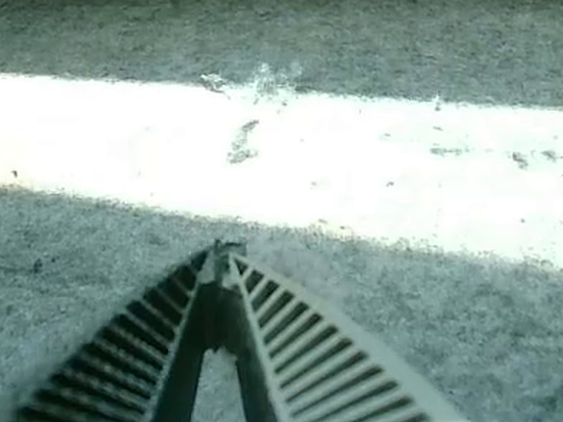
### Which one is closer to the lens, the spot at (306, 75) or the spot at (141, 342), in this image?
The spot at (141, 342).

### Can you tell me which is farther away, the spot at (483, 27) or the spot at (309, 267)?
The spot at (483, 27).

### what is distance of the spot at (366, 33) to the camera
0.330 metres.

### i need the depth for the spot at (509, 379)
0.218 metres.

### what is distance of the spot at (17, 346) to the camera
0.230 metres.

